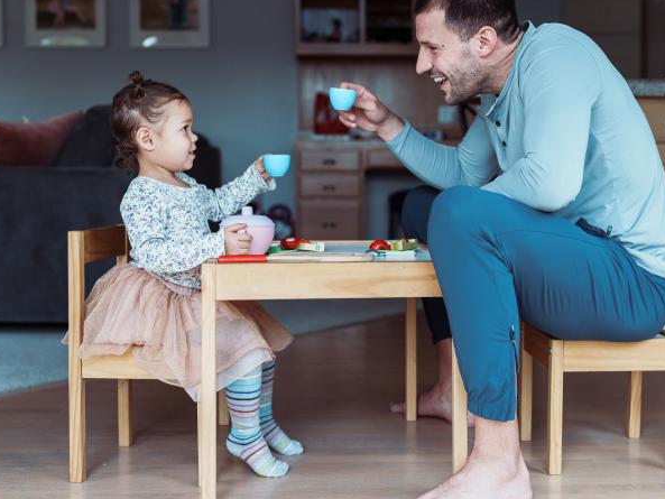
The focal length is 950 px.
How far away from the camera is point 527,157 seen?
1684 millimetres

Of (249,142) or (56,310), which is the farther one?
(249,142)

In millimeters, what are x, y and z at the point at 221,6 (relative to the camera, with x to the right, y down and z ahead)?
(-725, -1591, 6259)

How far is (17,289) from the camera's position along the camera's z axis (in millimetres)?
3631

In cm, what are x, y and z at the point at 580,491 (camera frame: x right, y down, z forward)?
(47, 46, 179)

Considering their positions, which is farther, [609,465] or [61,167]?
[61,167]

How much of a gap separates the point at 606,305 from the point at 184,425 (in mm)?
1092

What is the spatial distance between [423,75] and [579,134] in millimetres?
4528

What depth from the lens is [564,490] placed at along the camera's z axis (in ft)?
5.91

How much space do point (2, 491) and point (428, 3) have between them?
1244mm

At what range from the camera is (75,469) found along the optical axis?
6.19 feet

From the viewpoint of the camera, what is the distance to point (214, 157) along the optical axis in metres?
4.74

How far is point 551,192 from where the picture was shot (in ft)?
5.45

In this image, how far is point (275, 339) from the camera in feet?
6.84

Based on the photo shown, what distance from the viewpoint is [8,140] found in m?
4.01

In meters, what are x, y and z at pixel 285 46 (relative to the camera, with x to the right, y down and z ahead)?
(-0.31, -1.34, 6.32)

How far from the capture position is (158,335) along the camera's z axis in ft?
6.04

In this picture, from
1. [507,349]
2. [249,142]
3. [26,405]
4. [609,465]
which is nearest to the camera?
[507,349]

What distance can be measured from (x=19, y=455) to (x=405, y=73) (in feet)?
15.2

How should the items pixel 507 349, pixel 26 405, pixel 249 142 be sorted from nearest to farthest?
pixel 507 349
pixel 26 405
pixel 249 142

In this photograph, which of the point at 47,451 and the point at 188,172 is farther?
the point at 188,172

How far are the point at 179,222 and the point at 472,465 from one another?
30.4 inches

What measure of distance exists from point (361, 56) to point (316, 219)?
3.82ft
